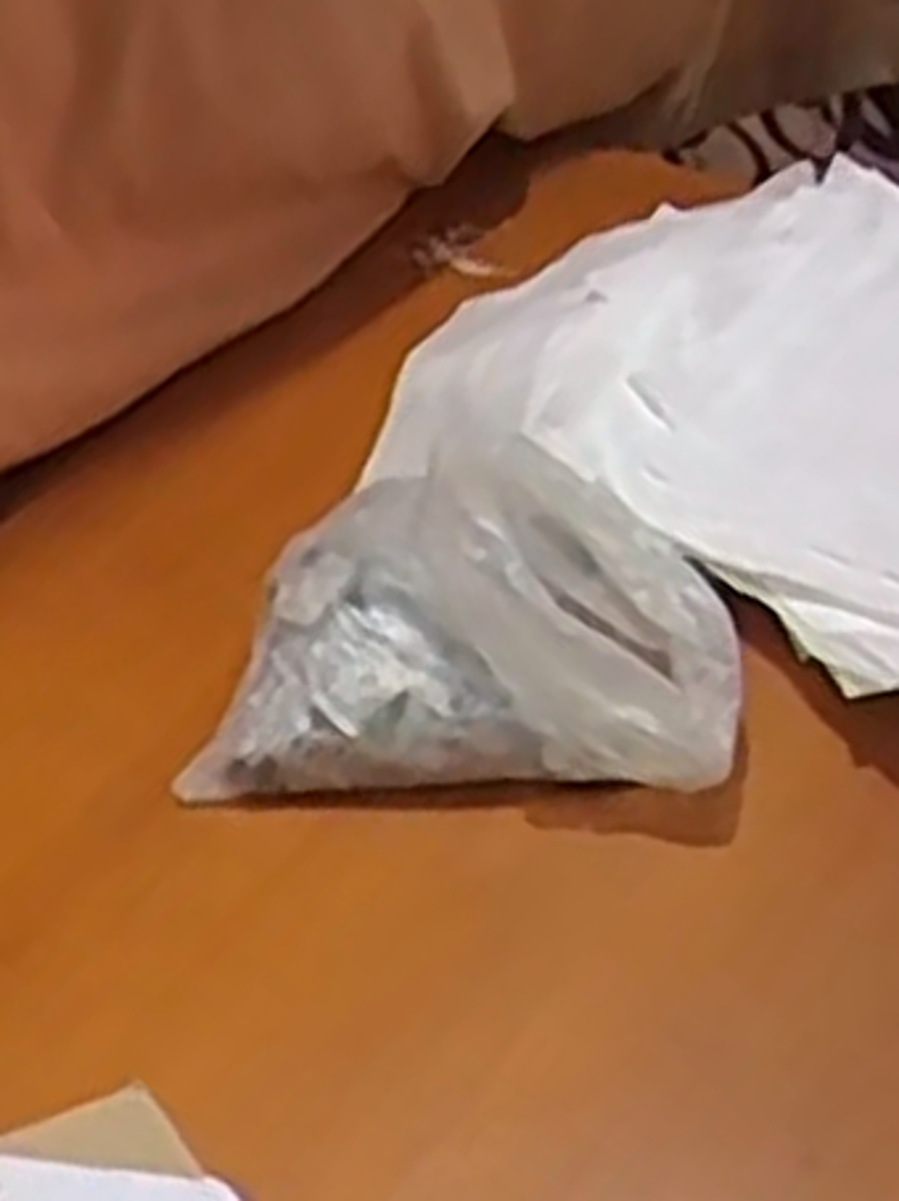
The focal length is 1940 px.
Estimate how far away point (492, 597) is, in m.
0.866
